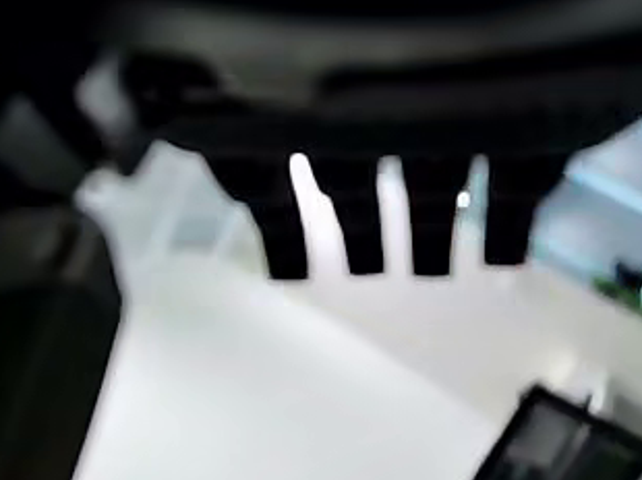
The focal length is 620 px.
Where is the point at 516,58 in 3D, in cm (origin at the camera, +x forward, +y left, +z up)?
(6.1, -1.9, 1.8)

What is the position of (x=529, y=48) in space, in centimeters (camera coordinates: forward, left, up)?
(6.0, -2.0, 1.9)

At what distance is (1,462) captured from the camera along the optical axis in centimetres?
6.8

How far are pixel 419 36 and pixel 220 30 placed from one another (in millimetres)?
18

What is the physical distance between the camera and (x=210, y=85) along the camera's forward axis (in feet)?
0.231

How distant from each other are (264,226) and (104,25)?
76 mm

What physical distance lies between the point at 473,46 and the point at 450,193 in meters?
0.045

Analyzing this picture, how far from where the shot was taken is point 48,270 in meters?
0.068

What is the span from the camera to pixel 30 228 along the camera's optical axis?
6.8 cm

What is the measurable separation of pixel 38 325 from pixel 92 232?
0.012 meters

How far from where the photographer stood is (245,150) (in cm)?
8.1

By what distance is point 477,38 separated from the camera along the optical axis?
60 mm

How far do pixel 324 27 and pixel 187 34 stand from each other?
13 mm

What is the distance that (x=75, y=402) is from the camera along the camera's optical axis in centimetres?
7.4

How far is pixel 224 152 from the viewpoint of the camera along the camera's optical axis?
3.28 inches

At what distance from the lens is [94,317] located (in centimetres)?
7.2

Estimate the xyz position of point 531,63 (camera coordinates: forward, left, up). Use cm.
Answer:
(6.2, -2.1, 1.8)
